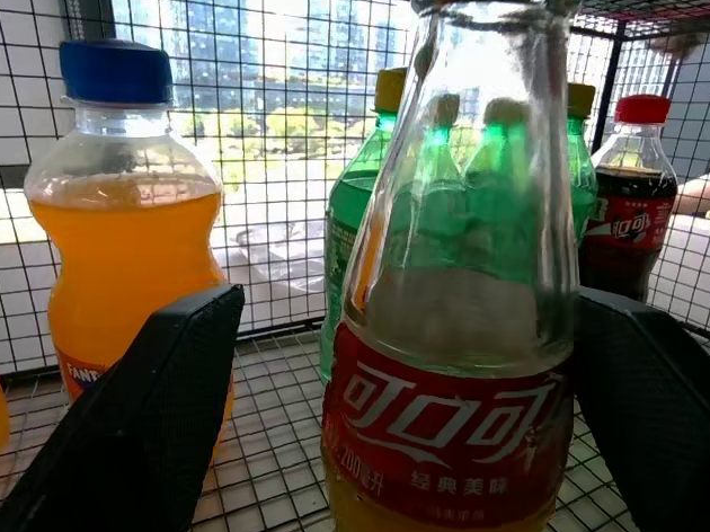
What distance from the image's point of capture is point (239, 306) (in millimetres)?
97

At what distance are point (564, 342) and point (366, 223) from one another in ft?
0.139

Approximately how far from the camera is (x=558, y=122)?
0.256 ft

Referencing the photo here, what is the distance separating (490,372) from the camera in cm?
7.3

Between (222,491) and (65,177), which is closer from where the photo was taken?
(65,177)

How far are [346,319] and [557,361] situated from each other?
0.038 metres

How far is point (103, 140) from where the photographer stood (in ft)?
0.442

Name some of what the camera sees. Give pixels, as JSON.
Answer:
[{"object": "red label band", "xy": [446, 429]}]

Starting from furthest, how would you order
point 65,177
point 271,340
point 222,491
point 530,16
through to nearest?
point 271,340 → point 222,491 → point 65,177 → point 530,16

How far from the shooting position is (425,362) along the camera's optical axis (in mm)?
75

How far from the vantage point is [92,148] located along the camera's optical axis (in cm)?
13.4

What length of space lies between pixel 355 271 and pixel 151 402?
43 mm

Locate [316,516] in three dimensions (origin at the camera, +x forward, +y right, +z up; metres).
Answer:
(0.177, -0.016, -0.101)

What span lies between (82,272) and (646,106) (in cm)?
30.6

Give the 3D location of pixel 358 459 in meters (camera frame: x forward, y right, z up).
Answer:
(0.087, 0.001, -0.038)

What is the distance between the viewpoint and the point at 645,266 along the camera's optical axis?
11.01 inches

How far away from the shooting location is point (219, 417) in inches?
3.32

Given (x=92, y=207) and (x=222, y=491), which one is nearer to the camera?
(x=92, y=207)
